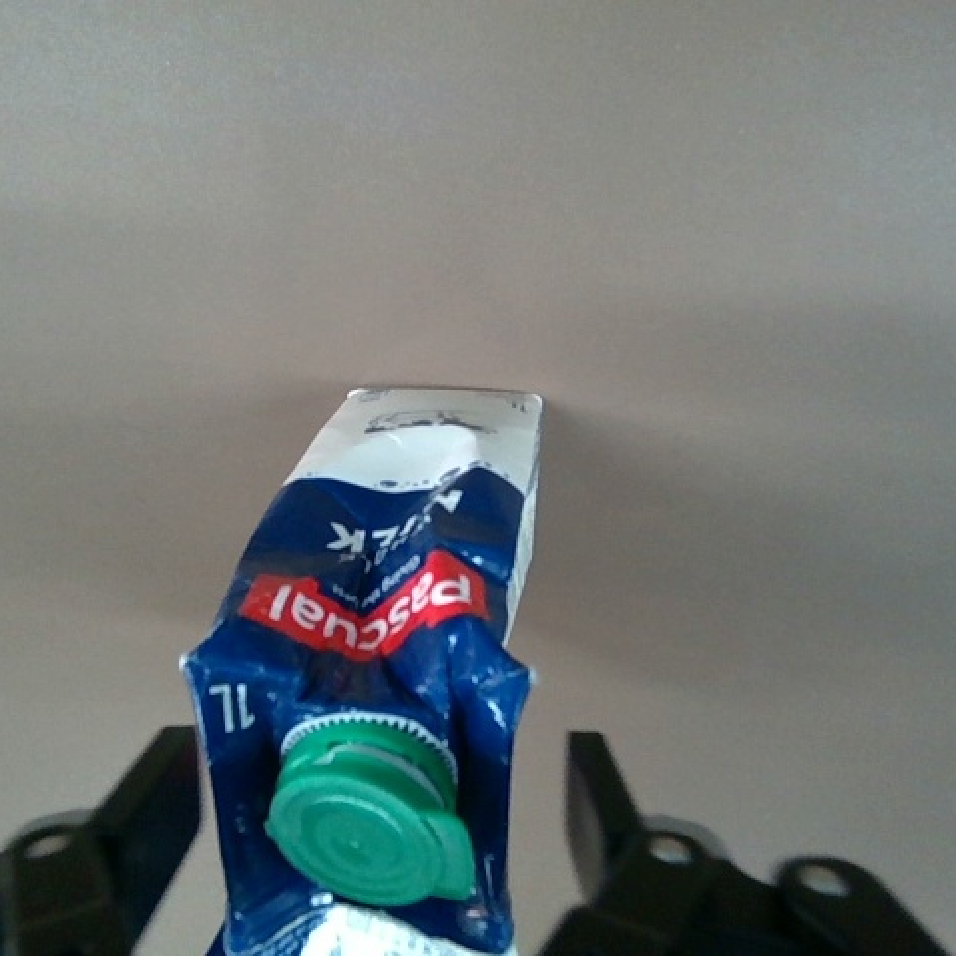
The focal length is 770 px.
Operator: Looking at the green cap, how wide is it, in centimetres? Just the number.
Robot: 3.1
